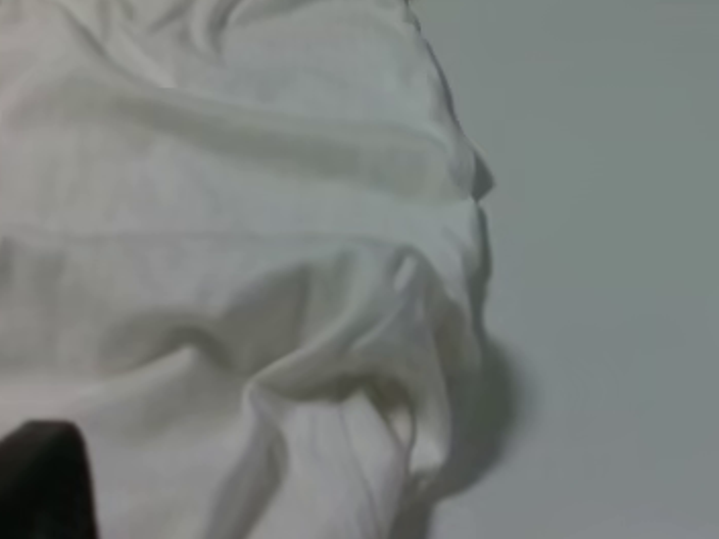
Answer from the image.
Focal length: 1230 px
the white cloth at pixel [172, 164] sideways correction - left 14 cm
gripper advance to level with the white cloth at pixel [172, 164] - 34 cm
